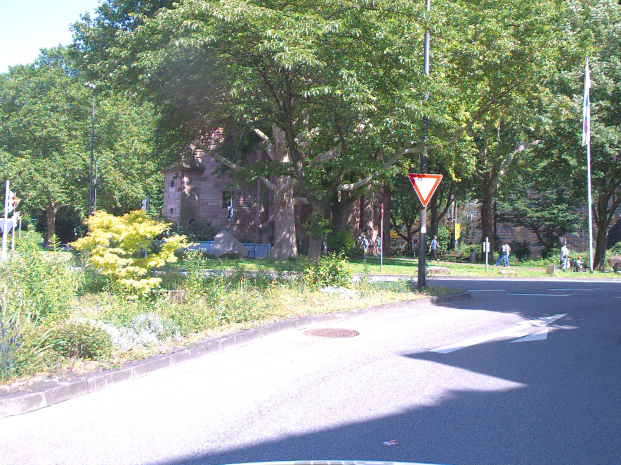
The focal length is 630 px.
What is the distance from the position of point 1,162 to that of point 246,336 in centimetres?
6662

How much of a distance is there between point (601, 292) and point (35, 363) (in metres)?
14.0

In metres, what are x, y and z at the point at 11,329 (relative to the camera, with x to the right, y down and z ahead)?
(-2.88, 0.89, 6.03)

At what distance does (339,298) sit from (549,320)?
382 centimetres

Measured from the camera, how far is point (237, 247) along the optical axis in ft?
109

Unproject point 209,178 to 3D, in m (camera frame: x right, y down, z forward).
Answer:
(-8.26, -4.20, 50.95)

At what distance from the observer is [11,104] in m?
68.4

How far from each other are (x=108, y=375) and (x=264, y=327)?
10.3 ft

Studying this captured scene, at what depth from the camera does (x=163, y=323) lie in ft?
26.3

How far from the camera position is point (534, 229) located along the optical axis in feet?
249

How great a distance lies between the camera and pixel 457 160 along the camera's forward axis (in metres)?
37.7

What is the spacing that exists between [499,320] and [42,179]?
208ft

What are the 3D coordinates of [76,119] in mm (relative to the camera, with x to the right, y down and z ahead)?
(-28512, -13138, 76334)

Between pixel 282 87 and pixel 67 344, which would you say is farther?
pixel 282 87

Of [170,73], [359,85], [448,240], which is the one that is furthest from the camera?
[448,240]

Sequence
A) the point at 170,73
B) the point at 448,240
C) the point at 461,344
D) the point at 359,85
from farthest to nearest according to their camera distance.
the point at 448,240 > the point at 170,73 > the point at 359,85 > the point at 461,344

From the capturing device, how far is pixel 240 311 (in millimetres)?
9428

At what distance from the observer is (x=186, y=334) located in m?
8.01

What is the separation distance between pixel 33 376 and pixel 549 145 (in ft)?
146

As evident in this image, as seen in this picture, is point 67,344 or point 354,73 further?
point 354,73

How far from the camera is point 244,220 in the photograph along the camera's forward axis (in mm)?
50921

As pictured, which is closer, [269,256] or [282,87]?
[282,87]

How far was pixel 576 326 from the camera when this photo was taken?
10241mm
